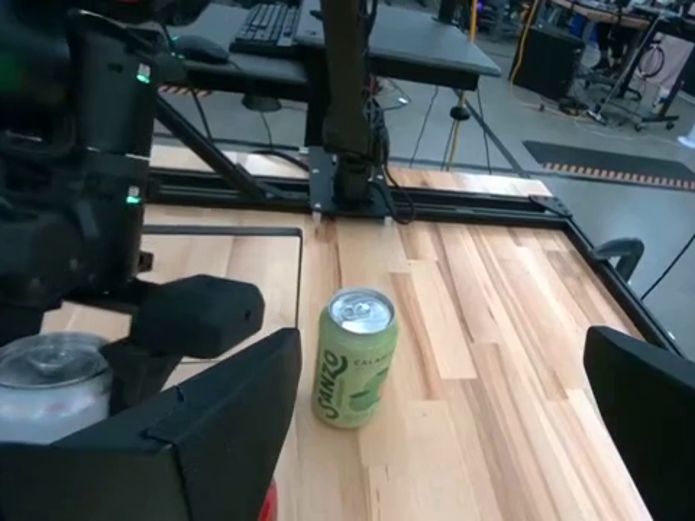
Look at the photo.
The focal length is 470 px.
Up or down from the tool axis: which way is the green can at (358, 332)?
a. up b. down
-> b.
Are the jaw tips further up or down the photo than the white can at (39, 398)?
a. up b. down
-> a.
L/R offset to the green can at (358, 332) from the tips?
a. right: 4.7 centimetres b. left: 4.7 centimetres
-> b.
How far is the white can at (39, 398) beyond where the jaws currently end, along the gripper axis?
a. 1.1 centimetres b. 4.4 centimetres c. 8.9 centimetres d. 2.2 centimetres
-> c.
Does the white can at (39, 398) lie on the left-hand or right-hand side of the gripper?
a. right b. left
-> b.
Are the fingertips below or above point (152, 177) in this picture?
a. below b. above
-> a.
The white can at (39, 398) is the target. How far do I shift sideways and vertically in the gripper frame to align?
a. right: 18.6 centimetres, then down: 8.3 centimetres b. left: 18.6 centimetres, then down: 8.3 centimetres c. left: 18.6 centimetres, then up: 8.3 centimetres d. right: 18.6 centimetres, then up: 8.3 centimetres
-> b.
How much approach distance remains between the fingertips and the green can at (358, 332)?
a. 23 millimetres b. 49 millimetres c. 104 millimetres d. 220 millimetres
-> d.
